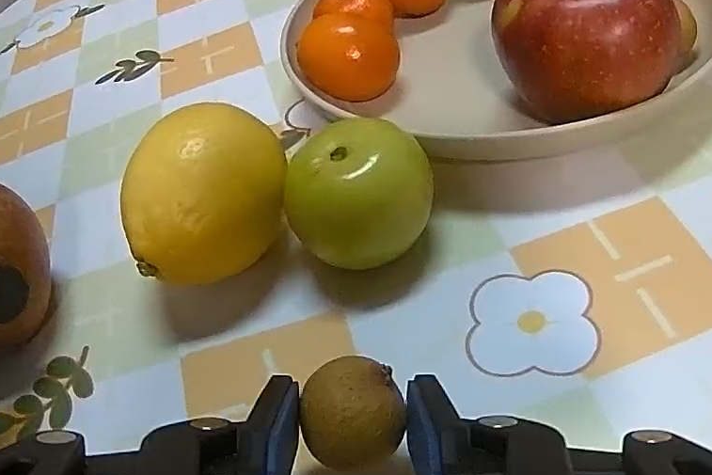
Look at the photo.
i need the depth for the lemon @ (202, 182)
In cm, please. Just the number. 21.1
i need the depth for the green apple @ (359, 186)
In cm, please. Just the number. 20.5
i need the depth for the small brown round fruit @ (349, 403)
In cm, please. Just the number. 13.2
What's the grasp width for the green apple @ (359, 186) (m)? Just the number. 0.045
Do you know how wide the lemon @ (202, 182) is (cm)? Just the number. 5.2
